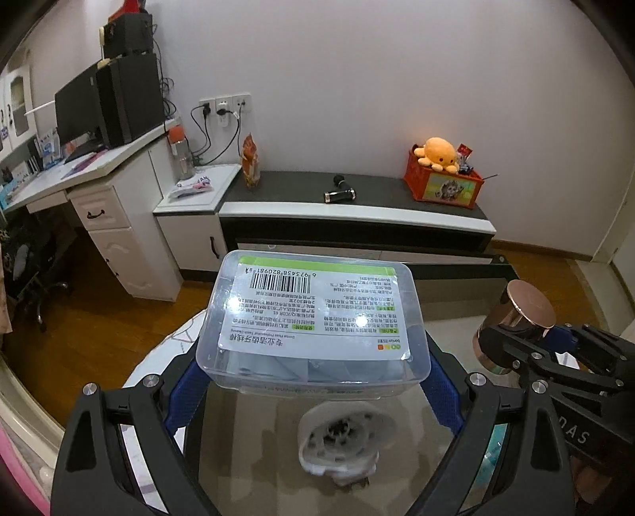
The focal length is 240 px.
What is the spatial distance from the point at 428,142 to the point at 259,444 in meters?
1.093

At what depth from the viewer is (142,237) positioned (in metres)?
0.797

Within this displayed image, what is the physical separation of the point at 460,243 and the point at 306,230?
66.9 centimetres

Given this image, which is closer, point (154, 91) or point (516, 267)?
point (154, 91)

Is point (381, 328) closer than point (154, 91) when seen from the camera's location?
Yes

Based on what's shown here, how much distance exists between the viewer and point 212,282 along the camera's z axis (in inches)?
45.79

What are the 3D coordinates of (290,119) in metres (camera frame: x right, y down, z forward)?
(-0.094, -0.629, 0.947)

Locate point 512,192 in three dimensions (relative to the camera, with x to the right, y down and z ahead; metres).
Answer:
(1.244, -0.428, 1.090)

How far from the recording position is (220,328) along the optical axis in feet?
0.270

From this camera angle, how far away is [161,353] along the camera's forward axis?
18.4 centimetres

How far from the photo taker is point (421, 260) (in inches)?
37.52

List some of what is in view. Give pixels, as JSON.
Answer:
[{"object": "clear plastic box", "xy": [313, 317]}]

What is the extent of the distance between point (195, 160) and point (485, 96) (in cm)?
149.0

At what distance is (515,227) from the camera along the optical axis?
1.262m

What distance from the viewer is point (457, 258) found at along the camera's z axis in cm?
94.1

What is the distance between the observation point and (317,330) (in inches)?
3.35

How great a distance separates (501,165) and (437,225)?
715 millimetres

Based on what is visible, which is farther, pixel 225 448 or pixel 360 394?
pixel 225 448
